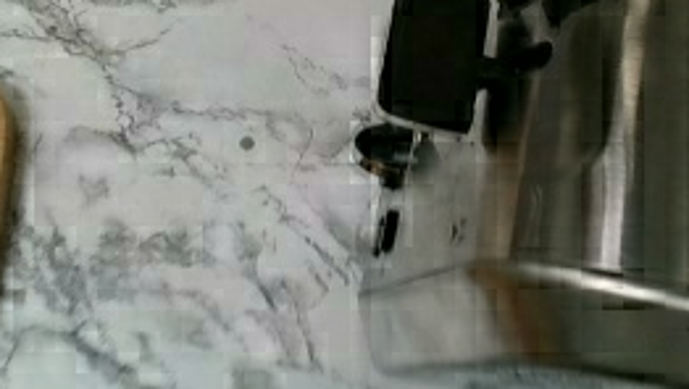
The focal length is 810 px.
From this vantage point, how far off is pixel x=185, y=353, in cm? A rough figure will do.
About 33 cm.

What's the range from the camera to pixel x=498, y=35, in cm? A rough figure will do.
Roughly 21 cm.

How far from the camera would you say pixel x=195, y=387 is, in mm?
I'd estimate 333 mm.

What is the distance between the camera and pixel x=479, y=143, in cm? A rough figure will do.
I'd say 22 cm.

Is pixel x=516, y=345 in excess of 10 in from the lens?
no

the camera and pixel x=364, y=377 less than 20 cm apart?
no

